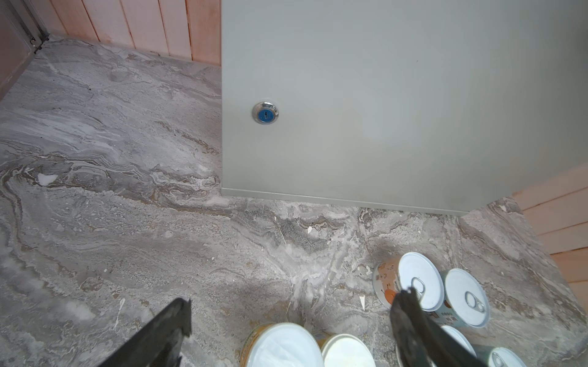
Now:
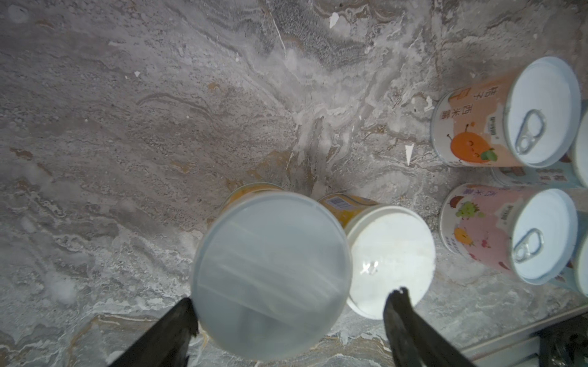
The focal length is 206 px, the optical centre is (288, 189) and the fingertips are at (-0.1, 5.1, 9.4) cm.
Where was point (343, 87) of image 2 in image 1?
[317, 262]
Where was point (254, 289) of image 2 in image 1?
out of view
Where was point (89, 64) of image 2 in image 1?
[192, 254]
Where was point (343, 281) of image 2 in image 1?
out of view
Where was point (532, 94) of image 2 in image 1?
[410, 269]
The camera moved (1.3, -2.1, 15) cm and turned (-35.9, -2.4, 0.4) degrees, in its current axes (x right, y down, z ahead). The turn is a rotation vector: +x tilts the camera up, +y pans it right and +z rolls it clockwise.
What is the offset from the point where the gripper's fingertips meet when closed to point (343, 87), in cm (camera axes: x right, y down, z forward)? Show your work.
In image 1: (317, 262)
Lens distortion: small, but non-square pixels can throw off triangulation
Depth ≈ 18.1 cm
Right of the camera ≈ 4.9 cm
Down from the camera ≈ -8.4 cm
From the fingertips = (right, down, depth) - fingertips = (4.9, -8.4, 18.1) - (-0.1, 5.1, 9.4) = (5.0, -13.5, 8.7) cm
Between the fingers? no
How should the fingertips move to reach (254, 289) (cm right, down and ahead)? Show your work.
In image 1: out of view, so can't triangulate
Depth ≈ 9.0 cm
Right of the camera ≈ -1.5 cm
Down from the camera ≈ 4.1 cm
From the fingertips = (right, down, depth) - fingertips = (-1.5, 4.1, 9.0) - (-0.1, 5.1, 9.4) = (-1.4, -1.0, -0.4) cm
Between the fingers? maybe
